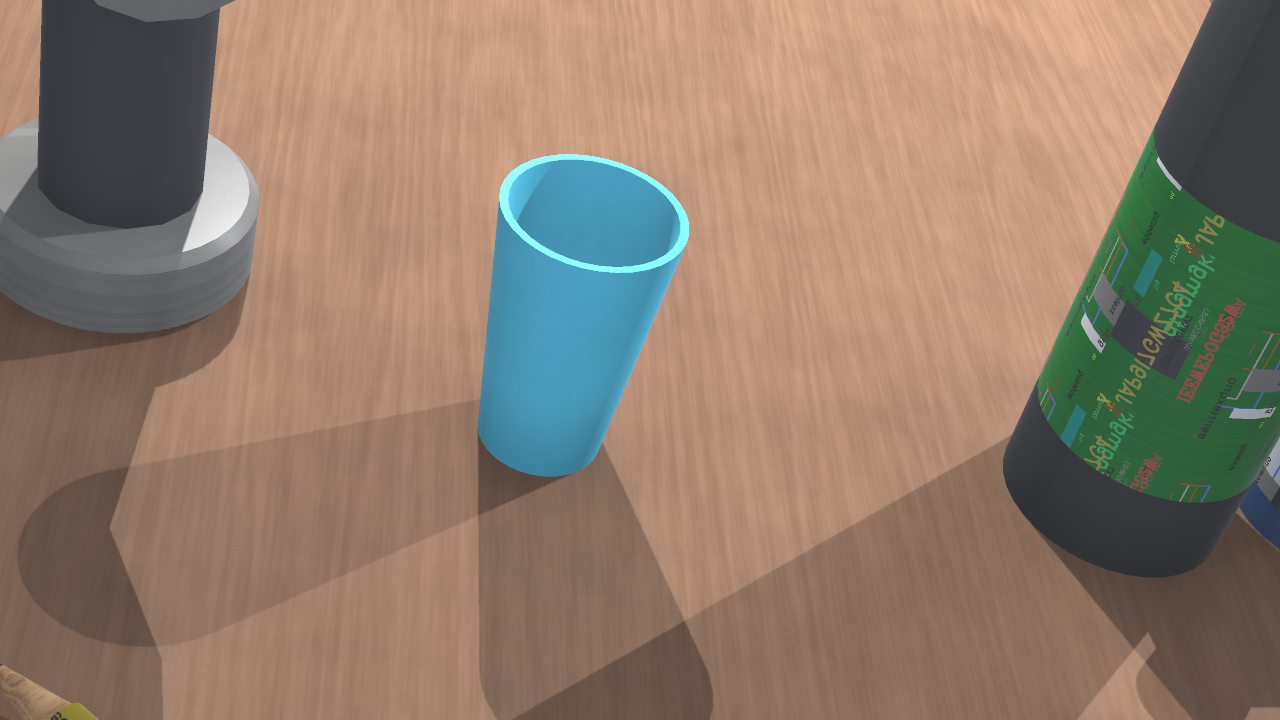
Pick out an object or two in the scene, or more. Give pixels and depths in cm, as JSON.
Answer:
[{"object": "cup", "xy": [571, 307], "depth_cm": 64.2}]

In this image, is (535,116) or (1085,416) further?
(535,116)

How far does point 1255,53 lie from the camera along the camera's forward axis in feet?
2.005

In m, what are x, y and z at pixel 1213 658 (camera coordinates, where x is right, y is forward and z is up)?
(0.207, 0.707, -0.108)

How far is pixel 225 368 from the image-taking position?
708mm

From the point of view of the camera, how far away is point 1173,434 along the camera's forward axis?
0.687 m

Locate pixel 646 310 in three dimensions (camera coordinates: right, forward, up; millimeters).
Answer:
(2, 656, 17)

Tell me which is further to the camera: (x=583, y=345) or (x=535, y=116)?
(x=535, y=116)

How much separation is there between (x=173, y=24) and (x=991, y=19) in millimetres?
527

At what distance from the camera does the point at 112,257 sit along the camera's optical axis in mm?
687

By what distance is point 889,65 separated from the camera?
984 mm

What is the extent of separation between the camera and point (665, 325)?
0.784 meters

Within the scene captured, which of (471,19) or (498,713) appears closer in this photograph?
(498,713)

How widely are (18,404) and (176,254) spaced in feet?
0.249

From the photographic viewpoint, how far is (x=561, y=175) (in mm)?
678

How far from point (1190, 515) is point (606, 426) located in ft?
0.707

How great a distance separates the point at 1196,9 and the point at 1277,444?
1.416ft

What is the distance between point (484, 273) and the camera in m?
0.784
